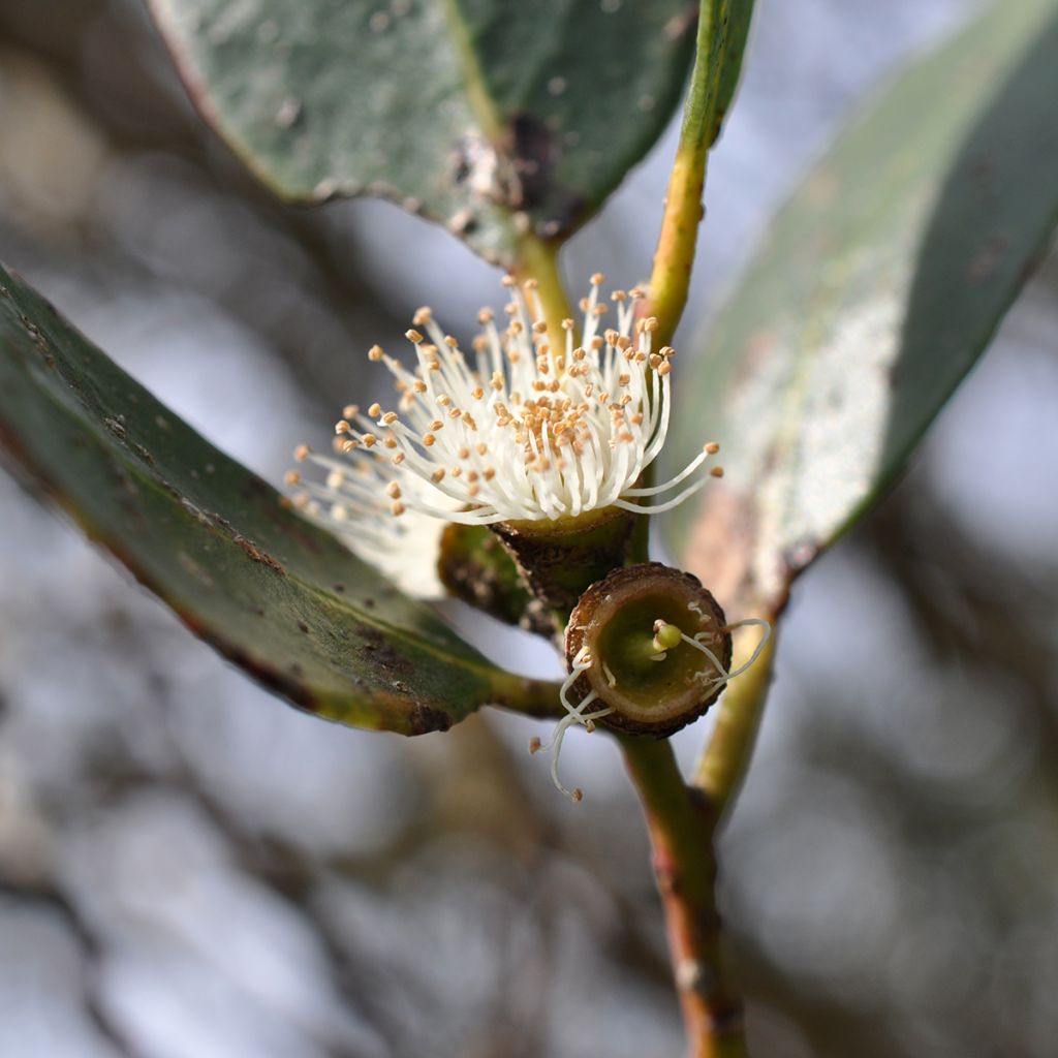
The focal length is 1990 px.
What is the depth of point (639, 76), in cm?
14.6
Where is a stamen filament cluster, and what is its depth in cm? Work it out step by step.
Pixel: (507, 426)
Edge pixels: (288, 479), (668, 381)
Span in the image = sqrt((668 - 288)**2 + (479 - 381)**2) = 392 px
Physical span ~ 2.5 cm
Depth = focal length * physical span / span in the image = 1990 * 2.5 / 392 = 12.7 cm
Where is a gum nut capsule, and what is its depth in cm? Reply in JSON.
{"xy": [650, 649], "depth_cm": 11.2}
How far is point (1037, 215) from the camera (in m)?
0.144
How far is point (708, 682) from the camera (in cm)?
11.1
